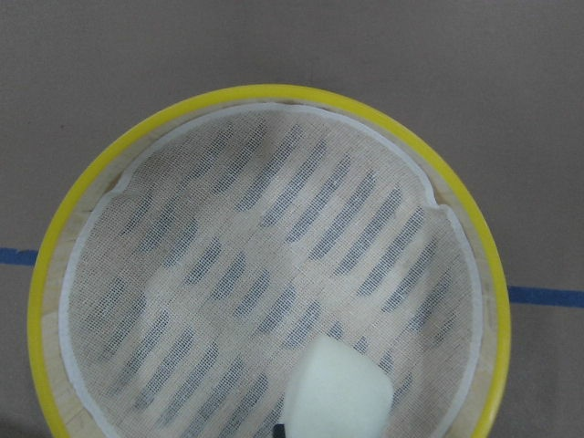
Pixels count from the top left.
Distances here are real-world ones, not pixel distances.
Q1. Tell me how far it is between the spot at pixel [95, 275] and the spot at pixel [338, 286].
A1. A string stretched from the spot at pixel [95, 275] to the spot at pixel [338, 286] would measure 0.129 m.

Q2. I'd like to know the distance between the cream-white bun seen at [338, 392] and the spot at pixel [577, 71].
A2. As the crow flies, the cream-white bun seen at [338, 392] to the spot at pixel [577, 71] is 0.226 m.

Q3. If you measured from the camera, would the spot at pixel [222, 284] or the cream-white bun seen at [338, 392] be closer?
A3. Of the spot at pixel [222, 284] and the cream-white bun seen at [338, 392], the one in front from the camera's view is the cream-white bun seen at [338, 392].

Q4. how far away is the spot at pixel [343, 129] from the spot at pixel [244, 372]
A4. Measured in 3D, the distance from the spot at pixel [244, 372] to the spot at pixel [343, 129] is 0.141 m.

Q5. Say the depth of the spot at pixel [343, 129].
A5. In this image, the depth of the spot at pixel [343, 129] is roughly 0.212 m.

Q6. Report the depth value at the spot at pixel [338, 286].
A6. Along the camera's viewing axis, the spot at pixel [338, 286] is 0.229 m out.

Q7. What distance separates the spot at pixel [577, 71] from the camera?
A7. The estimated depth of the spot at pixel [577, 71] from the camera is 0.243 m.

